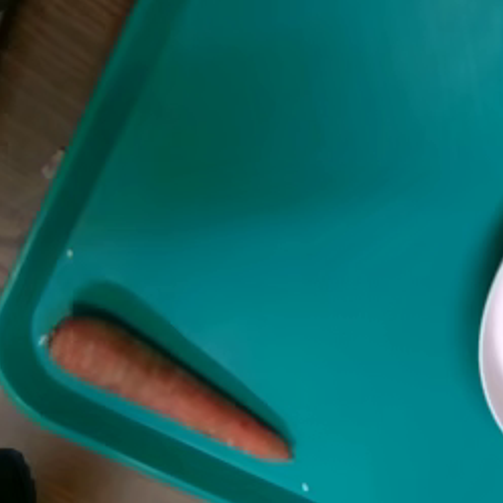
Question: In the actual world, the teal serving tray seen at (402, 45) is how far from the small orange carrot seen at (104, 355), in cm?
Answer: Looks like 17.9 cm.

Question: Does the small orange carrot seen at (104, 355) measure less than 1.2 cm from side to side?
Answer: No.

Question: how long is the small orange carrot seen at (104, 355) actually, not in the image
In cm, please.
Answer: That's around 12.6 cm.

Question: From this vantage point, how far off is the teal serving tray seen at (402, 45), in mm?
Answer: It's about 262 mm away.

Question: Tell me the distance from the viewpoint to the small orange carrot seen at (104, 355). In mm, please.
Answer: I'd say 283 mm.

